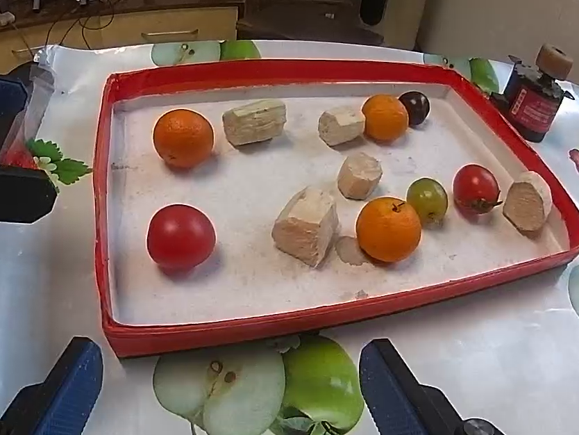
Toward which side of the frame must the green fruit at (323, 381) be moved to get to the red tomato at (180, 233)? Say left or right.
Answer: left
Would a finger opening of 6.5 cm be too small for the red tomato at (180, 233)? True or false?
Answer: false
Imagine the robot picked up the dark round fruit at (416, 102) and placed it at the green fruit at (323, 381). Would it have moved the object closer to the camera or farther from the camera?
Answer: closer
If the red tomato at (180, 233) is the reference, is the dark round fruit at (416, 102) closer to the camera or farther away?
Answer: farther
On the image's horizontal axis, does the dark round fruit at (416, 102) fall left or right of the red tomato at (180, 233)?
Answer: right
